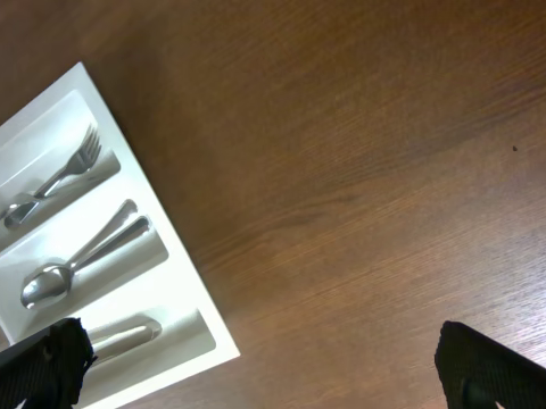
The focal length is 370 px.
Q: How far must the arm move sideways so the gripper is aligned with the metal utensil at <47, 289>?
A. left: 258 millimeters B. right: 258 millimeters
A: A
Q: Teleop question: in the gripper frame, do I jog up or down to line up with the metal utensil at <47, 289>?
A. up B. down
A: B
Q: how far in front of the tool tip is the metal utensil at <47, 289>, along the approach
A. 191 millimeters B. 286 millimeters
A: B
